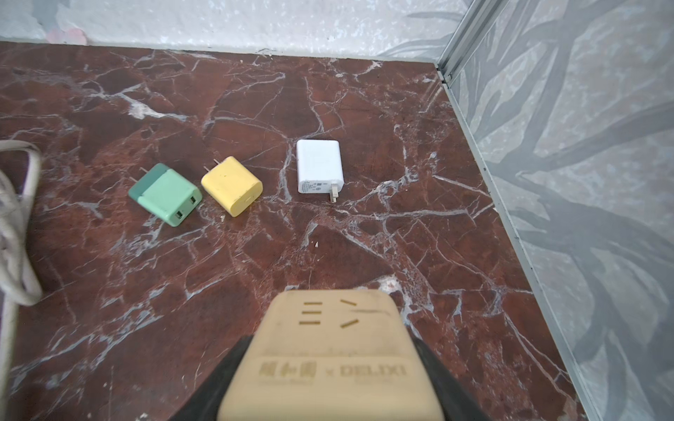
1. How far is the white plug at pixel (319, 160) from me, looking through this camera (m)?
0.265
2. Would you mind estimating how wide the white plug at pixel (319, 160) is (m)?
0.049
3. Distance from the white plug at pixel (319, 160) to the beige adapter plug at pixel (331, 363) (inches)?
8.6
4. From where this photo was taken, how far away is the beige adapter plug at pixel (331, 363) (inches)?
2.6
